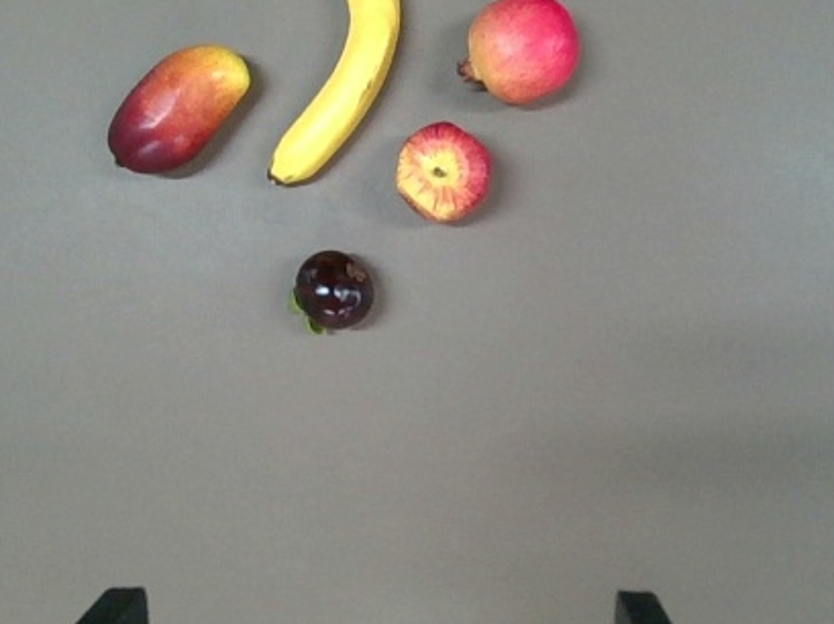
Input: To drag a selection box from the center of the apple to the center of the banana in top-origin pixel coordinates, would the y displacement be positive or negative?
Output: Negative
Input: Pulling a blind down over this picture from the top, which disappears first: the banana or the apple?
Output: The banana
